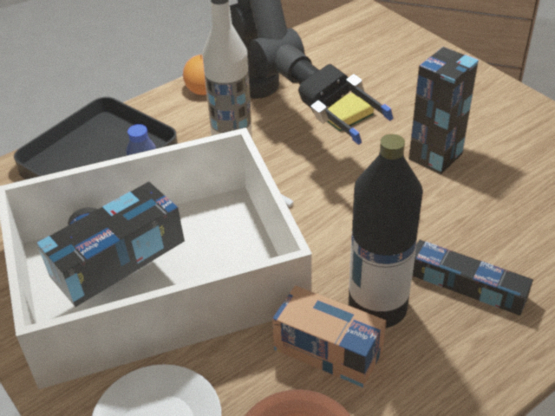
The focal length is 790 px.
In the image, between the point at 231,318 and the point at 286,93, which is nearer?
the point at 231,318

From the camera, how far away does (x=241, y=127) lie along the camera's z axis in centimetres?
141.5

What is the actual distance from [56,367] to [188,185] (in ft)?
1.273

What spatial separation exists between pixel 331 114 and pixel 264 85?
31.4 cm

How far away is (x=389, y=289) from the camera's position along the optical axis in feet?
3.558

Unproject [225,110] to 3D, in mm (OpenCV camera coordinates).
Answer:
(-91, -170, 1381)

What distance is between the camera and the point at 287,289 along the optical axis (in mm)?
1124

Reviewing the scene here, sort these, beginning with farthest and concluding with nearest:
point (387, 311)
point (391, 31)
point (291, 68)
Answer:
point (391, 31), point (291, 68), point (387, 311)

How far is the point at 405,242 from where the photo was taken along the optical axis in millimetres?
1029

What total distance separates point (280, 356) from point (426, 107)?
1.606 feet

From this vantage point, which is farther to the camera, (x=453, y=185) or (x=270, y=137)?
(x=270, y=137)

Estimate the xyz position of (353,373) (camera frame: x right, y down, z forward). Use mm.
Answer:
(102, 222, 1063)

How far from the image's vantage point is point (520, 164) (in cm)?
139.5

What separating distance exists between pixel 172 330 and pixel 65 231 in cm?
20.3

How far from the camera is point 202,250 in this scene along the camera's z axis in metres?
1.262

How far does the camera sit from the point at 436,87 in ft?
4.189

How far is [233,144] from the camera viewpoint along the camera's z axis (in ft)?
4.255
